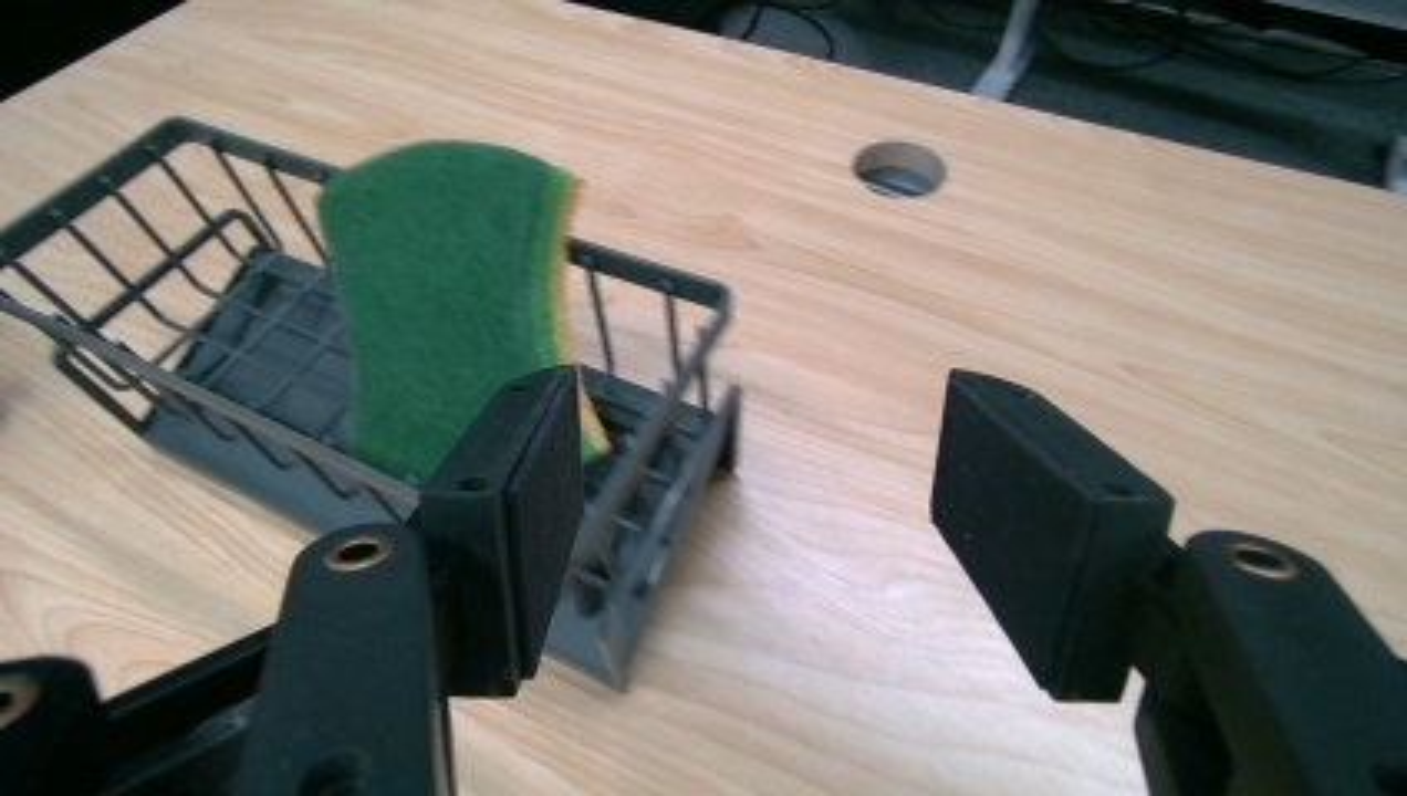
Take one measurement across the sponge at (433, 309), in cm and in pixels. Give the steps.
True span ≈ 6.5 cm
Opposite edges: (343, 321), (563, 292)
Span in the image = sqrt((563 - 343)^2 + (321 - 292)^2) = 222 px
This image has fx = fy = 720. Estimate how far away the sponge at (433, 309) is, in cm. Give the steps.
Depth = focal length * true span / span in the image = 720 * 6.5 / 222 = 21.1 cm
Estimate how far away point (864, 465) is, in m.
0.28
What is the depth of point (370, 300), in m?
0.21
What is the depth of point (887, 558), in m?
0.26
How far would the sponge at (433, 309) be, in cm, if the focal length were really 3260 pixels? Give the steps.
Depth = focal length * true span / span in the image = 3260 * 6.5 / 222 = 95.5 cm
